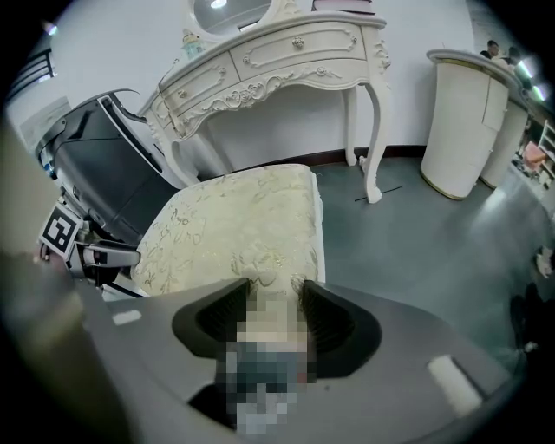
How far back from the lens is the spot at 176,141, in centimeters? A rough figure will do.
The depth is 47cm.
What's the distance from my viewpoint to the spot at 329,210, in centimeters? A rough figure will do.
It's about 65cm away.
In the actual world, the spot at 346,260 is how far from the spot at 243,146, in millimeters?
approx 955mm
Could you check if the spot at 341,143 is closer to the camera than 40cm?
no
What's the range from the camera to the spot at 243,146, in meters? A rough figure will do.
I'd estimate 0.87m.
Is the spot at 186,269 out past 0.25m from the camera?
no
